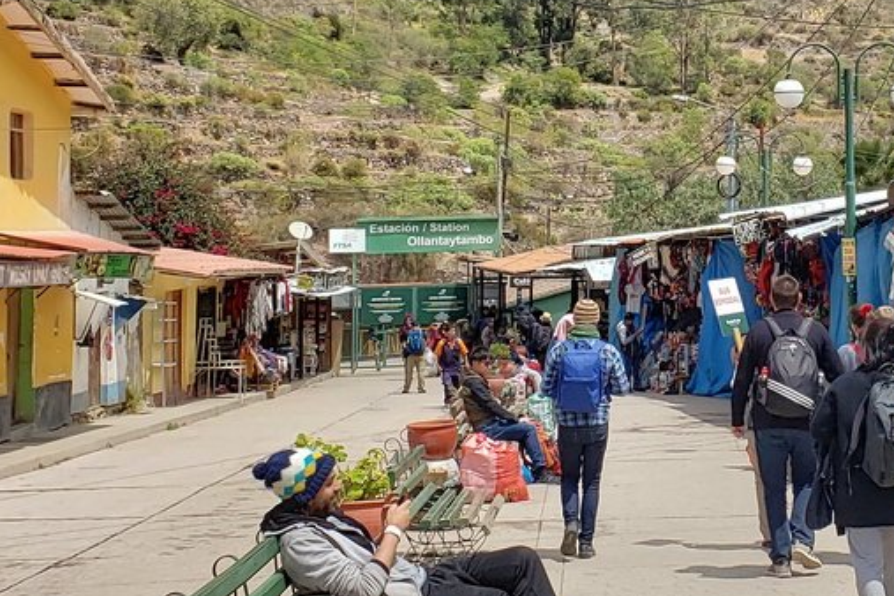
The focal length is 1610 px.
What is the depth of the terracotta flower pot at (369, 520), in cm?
997.7
